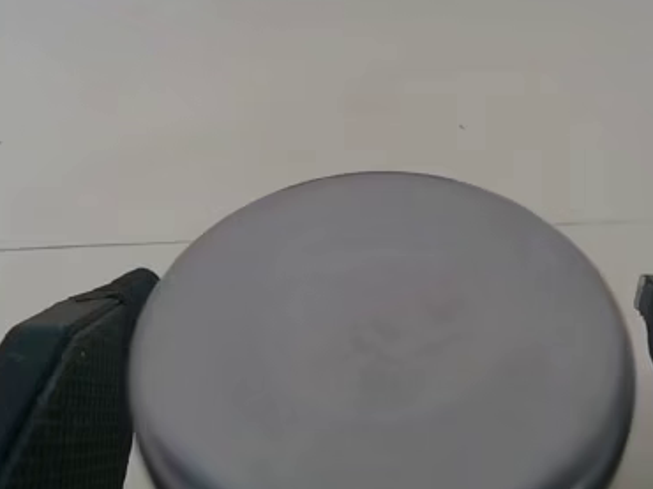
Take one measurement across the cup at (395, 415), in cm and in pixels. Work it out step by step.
Real span ≈ 5.0 cm
Edges: (133, 415), (632, 415)
Span in pixels = 632 - 133 = 499 px
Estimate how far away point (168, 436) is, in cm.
6.6
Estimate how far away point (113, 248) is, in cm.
20.0
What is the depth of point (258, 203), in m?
0.077
